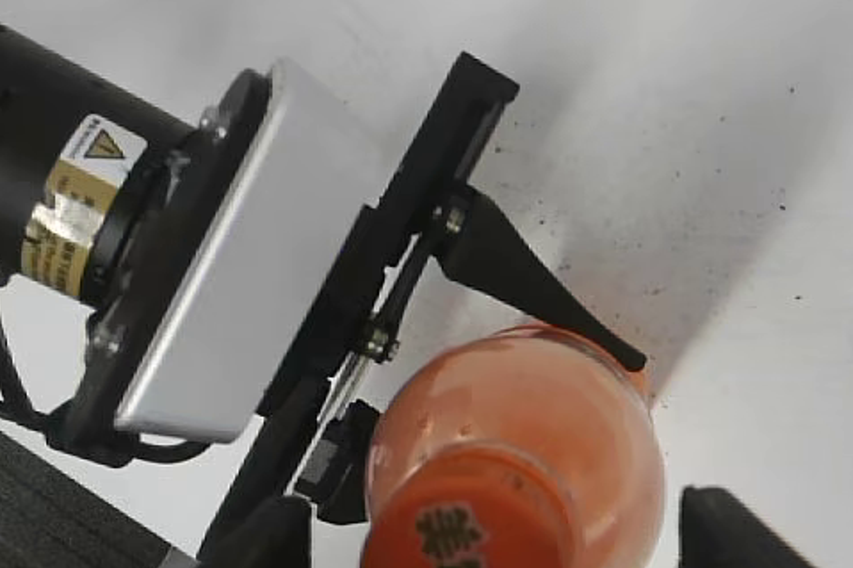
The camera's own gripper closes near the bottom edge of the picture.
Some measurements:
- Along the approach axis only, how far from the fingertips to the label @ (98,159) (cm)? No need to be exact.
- 12 cm
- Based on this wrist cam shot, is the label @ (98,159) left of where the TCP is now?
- yes
